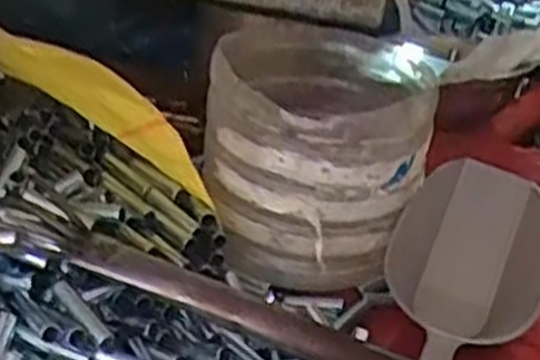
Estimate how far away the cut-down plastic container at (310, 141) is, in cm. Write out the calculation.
Edges: (324, 28), (324, 293)
Physical span: about 19.5 cm
Span in the image = 293 - 28 = 265 px
Focal length: about 880 px
Depth = focal length * physical span / span in the image = 880 * 19.5 / 265 = 64.8 cm
